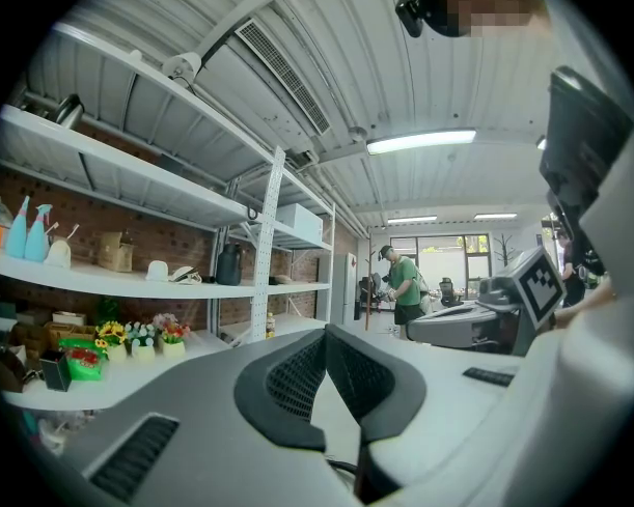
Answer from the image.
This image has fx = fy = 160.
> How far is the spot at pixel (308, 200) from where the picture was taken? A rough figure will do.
1.5 metres
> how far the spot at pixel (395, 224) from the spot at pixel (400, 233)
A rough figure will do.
0.4 metres
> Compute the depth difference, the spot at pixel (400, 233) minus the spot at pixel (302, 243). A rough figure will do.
3.5 metres
